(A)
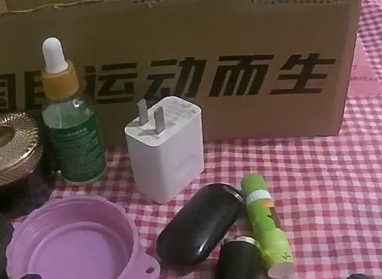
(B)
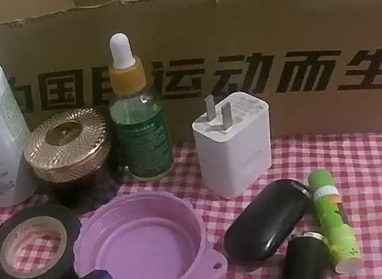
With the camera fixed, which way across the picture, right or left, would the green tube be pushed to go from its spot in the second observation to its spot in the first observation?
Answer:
Left
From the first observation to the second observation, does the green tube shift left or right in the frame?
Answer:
Right
